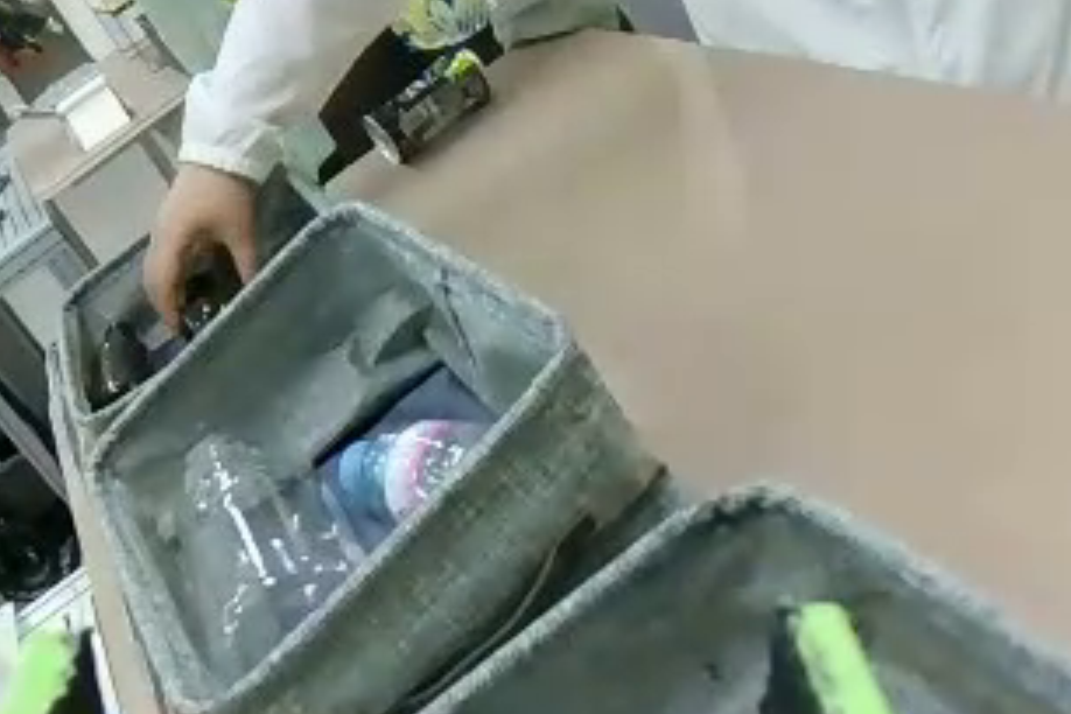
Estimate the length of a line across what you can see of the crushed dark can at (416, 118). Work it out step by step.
Real span ≈ 11.5 cm
Edge pixels: (376, 149), (480, 71)
Apparent span = √((480 - 376)² + (149 - 71)²) = 130 px
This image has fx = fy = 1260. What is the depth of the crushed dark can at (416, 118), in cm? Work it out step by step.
Depth = focal length × real span / apparent span = 1260 × 11.5 / 130 = 111.5 cm
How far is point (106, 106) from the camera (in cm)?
237.0
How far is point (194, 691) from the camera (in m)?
0.493
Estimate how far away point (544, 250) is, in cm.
81.5
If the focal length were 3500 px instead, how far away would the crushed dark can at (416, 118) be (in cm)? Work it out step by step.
Depth = focal length × real span / apparent span = 3500 × 11.5 / 130 = 309.6 cm
